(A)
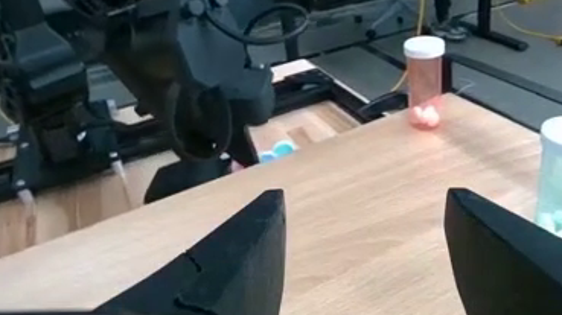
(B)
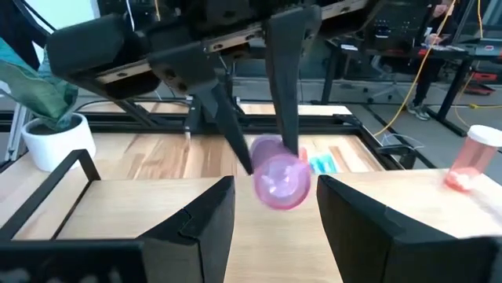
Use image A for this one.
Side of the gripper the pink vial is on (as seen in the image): right
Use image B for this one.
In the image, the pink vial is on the right.
